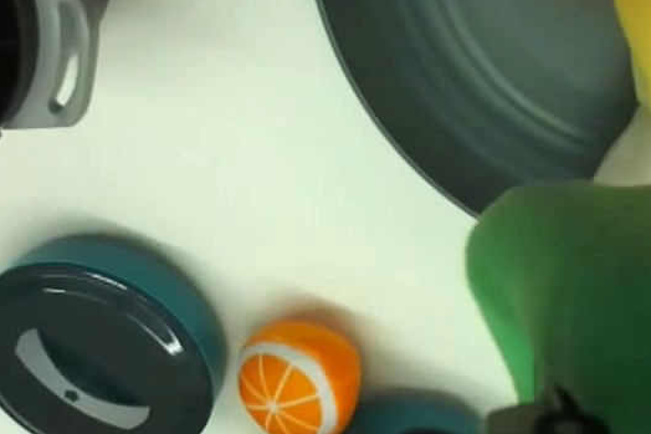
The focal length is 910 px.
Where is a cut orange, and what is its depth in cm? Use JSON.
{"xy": [297, 378], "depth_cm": 38.7}
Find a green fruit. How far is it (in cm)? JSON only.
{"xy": [616, 312], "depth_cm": 15.4}
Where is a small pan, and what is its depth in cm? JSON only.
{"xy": [76, 376], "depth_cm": 40.4}
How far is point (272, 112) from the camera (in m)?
0.363
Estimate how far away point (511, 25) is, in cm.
33.1
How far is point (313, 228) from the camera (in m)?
0.390
